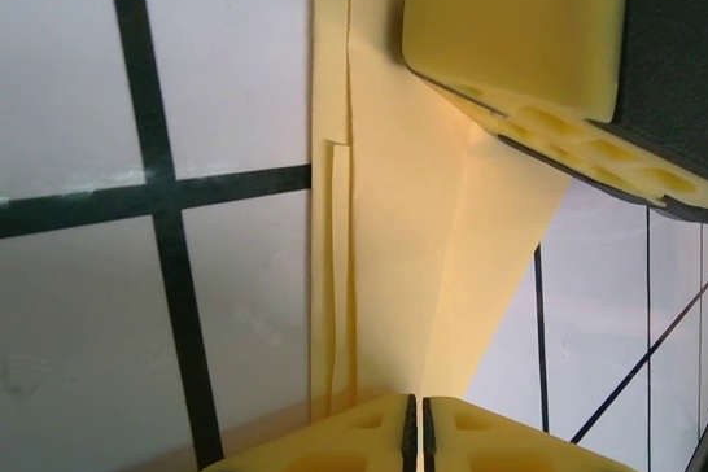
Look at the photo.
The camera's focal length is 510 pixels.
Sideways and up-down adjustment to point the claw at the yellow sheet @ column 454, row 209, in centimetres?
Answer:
right: 0.8 centimeters, then up: 2.6 centimeters
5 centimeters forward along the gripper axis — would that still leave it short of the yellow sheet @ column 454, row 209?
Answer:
no
